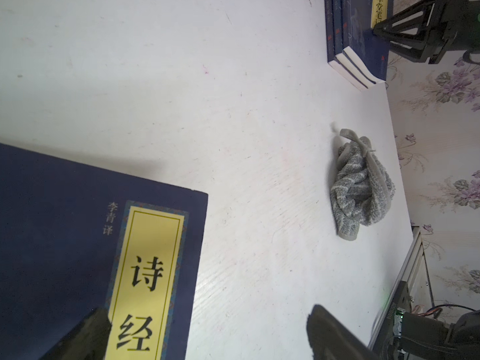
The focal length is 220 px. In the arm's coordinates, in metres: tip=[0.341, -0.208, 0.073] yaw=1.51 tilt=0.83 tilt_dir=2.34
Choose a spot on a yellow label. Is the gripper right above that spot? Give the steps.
Yellow label: pixel (144, 282)
Where the gripper would land: (171, 293)
Offset right in the picture: about -0.013 m
Offset up in the picture: about 0.007 m
Picture right, in the arm's axes = (cos(yaw), sin(yaw)) = (cos(1.51), sin(1.51)) = (0.061, 0.998)
Picture up, in the arm's axes = (-sin(yaw), cos(yaw)) = (-0.998, 0.061)
Move = offset right * picture right + offset up * picture up = -0.013 * (0.061, 0.998) + 0.007 * (-0.998, 0.061) = (-0.008, -0.013) m
Goal = tip + move = (0.341, -0.208) + (-0.008, -0.013) = (0.333, -0.221) m
Length of the move = sqrt((-0.008)^2 + (-0.013)^2) = 0.015 m
Lined up (within 0.02 m)? 0.015 < 0.02, so yes
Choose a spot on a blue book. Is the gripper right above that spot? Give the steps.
Blue book: pixel (29, 236)
Where the gripper would land: (171, 293)
Offset right in the picture: about -0.065 m
Offset up in the picture: about 0.032 m
Picture right, in the arm's axes = (cos(yaw), sin(yaw)) = (cos(1.51), sin(1.51)) = (0.061, 0.998)
Picture up, in the arm's axes = (-sin(yaw), cos(yaw)) = (-0.998, 0.061)
Move = offset right * picture right + offset up * picture up = -0.065 * (0.061, 0.998) + 0.032 * (-0.998, 0.061) = (-0.036, -0.063) m
Goal = tip + move = (0.341, -0.208) + (-0.036, -0.063) = (0.305, -0.271) m
Length of the move = sqrt((-0.036)^2 + (-0.063)^2) = 0.073 m
Lined up (within 0.02 m)? 0.073 >= 0.02, so no
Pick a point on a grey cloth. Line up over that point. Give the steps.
Grey cloth: pixel (363, 190)
Where the gripper would land: (171, 293)
Offset right in the picture: about 0.281 m
Offset up in the picture: about 0.073 m
Picture right, in the arm's axes = (cos(yaw), sin(yaw)) = (cos(1.51), sin(1.51)) = (0.061, 0.998)
Picture up, in the arm's axes = (-sin(yaw), cos(yaw)) = (-0.998, 0.061)
Move = offset right * picture right + offset up * picture up = 0.281 * (0.061, 0.998) + 0.073 * (-0.998, 0.061) = (-0.056, 0.285) m
Goal = tip + move = (0.341, -0.208) + (-0.056, 0.285) = (0.285, 0.077) m
Length of the move = sqrt((-0.056)^2 + 0.285^2) = 0.290 m
Lined up to begin with (within 0.02 m)? 0.290 >= 0.02, so no
